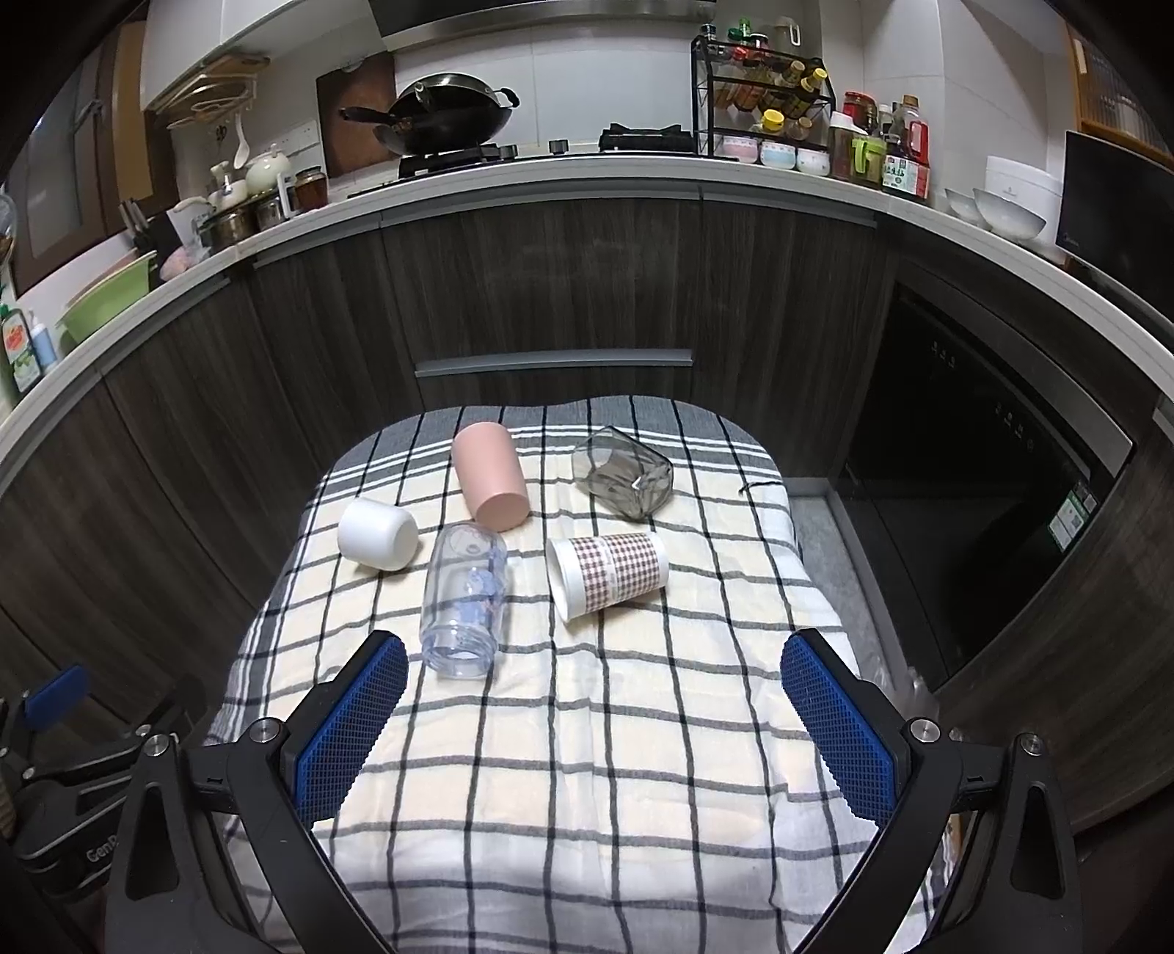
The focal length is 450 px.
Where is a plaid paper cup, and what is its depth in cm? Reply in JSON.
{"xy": [607, 577], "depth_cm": 35.0}
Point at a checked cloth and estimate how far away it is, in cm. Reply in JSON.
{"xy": [587, 770], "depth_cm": 28.3}
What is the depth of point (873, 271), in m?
0.676
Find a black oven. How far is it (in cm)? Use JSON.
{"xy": [976, 478], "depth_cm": 50.1}
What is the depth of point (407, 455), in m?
0.564
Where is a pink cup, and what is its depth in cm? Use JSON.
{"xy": [489, 478], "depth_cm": 43.5}
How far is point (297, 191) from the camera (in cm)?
85.9
